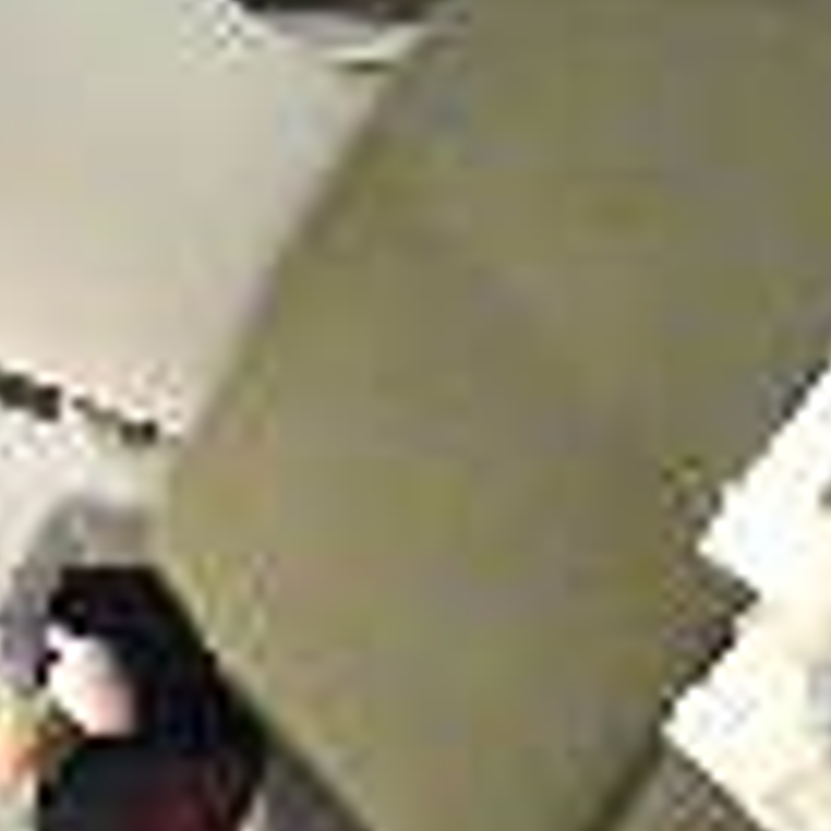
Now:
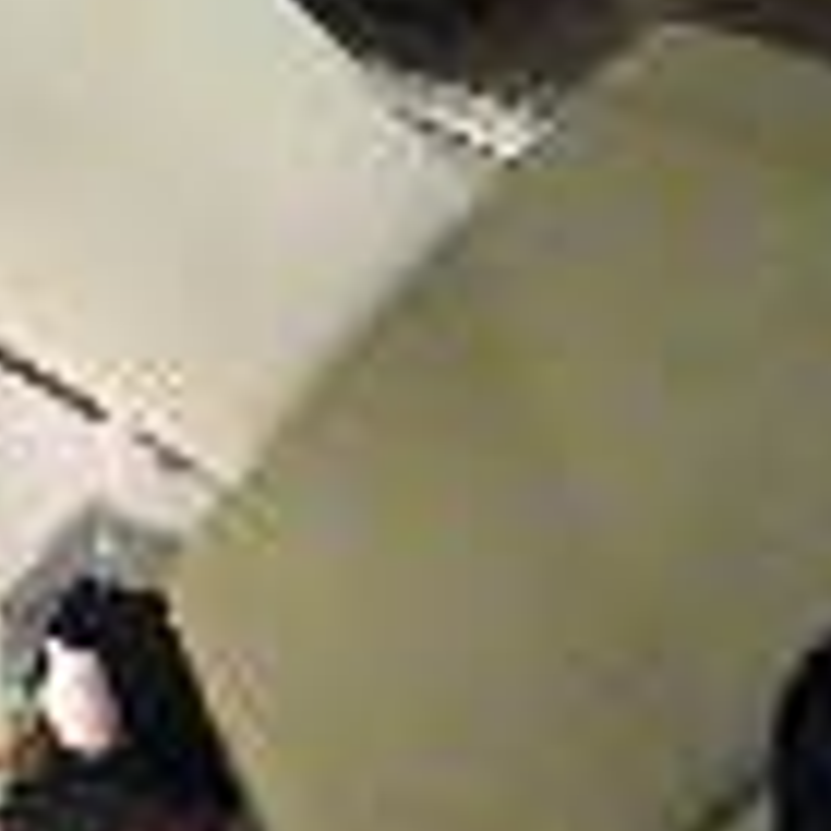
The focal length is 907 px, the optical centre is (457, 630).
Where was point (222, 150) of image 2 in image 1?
[121, 104]
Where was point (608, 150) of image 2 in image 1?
[497, 15]
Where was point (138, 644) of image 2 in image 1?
[134, 622]
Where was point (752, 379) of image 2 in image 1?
[682, 192]
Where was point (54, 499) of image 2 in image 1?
[27, 507]
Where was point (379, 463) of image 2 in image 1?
[335, 363]
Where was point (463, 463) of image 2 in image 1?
[417, 341]
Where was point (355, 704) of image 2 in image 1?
[358, 596]
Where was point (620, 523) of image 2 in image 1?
[581, 357]
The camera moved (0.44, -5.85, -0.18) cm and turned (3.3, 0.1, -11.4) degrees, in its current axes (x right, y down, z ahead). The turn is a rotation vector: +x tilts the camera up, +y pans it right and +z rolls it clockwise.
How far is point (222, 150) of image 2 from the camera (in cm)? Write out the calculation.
In image 1: (121, 104)
Lens distortion: too large to triangulate
Depth by eye ≈ 86.9 cm
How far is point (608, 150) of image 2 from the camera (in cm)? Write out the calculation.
In image 1: (497, 15)
Lens distortion: too large to triangulate
Depth by eye ≈ 75.4 cm
